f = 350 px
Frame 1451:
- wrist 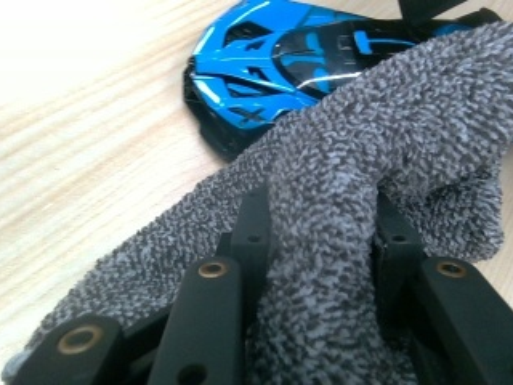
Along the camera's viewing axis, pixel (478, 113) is 0.072 meters out.
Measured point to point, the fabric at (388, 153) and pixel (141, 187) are 0.085 meters apart.
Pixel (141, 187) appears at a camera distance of 0.123 meters.
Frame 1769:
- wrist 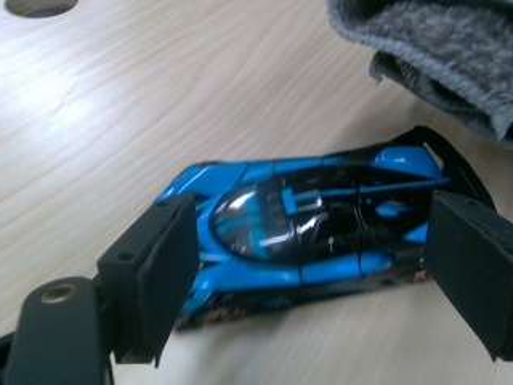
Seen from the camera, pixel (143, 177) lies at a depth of 0.183 meters.
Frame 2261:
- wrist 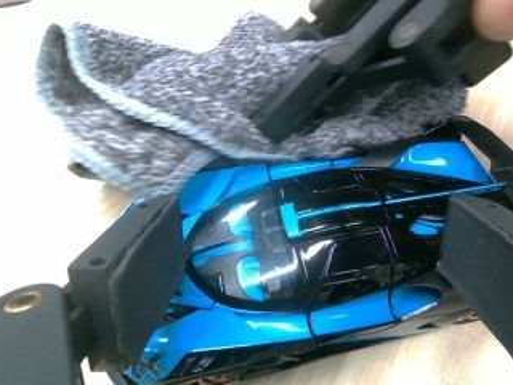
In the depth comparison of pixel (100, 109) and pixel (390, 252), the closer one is pixel (390, 252).
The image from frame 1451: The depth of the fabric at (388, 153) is 0.071 meters.
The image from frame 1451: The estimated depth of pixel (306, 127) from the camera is 0.077 meters.
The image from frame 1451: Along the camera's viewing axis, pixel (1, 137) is 0.121 meters out.
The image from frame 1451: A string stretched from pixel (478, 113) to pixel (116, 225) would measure 0.107 meters.
